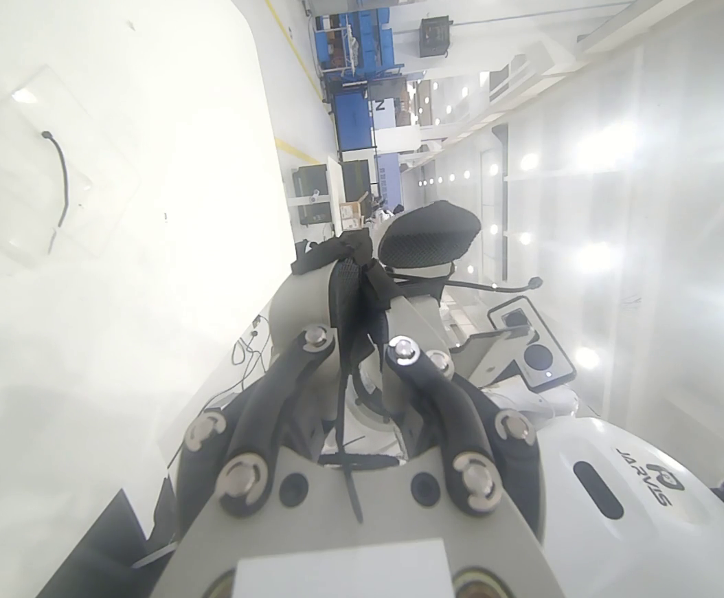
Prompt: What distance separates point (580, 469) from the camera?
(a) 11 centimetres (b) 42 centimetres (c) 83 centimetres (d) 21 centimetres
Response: (b) 42 centimetres

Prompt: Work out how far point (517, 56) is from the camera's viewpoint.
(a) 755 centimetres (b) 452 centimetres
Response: (b) 452 centimetres

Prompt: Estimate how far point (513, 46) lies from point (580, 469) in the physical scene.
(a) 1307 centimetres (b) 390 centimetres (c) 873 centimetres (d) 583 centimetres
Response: (d) 583 centimetres

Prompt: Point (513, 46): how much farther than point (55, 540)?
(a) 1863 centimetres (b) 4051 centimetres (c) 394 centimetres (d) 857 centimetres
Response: (c) 394 centimetres

